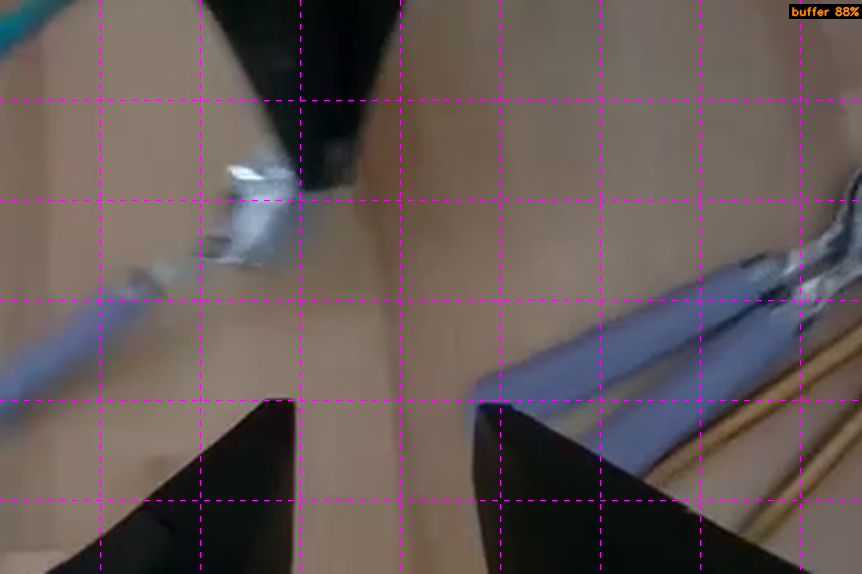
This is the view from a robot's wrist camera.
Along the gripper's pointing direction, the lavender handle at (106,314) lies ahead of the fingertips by 17.1cm.
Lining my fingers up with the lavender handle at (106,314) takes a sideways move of 8.3cm to the left.
